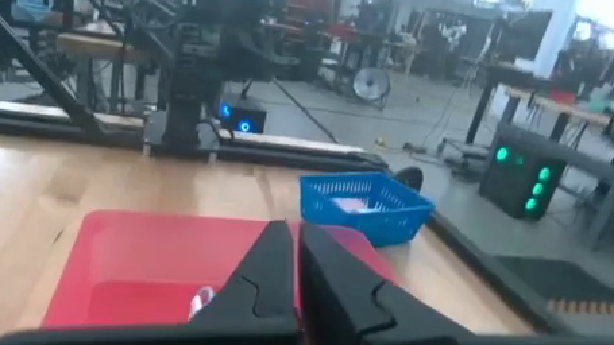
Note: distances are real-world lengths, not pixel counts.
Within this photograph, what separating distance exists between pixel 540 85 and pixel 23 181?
4.27 meters

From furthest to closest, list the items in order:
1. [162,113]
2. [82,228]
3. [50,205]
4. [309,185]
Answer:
[162,113], [309,185], [50,205], [82,228]

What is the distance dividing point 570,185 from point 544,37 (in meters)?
1.39

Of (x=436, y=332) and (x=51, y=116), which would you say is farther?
(x=51, y=116)

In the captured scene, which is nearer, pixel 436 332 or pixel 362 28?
pixel 436 332

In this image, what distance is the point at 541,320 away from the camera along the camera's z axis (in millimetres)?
462

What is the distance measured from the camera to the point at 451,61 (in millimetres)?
4576

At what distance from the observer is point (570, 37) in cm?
396.4

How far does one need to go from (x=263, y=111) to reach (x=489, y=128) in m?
2.41

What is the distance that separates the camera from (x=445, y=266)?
56.0cm

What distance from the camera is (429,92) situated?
4.66 m

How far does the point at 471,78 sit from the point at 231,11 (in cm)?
441.5

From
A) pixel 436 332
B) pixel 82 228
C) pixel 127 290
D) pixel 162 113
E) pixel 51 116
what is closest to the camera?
pixel 436 332

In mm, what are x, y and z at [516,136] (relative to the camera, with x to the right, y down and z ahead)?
(1648, -282, 3662)

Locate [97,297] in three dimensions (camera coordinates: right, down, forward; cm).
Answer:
(-17.8, 10.7, 35.5)

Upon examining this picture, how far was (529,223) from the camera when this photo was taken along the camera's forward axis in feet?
11.27

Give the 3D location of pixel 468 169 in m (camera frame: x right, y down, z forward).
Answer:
(1.433, -0.027, 4.082)

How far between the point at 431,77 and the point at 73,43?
12.086ft

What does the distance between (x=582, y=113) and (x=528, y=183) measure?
2.013 feet

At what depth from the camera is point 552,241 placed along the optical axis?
10.439 ft

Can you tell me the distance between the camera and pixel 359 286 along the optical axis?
0.248ft

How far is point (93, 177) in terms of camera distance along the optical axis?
0.57m

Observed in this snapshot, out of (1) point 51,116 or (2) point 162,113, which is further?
(2) point 162,113
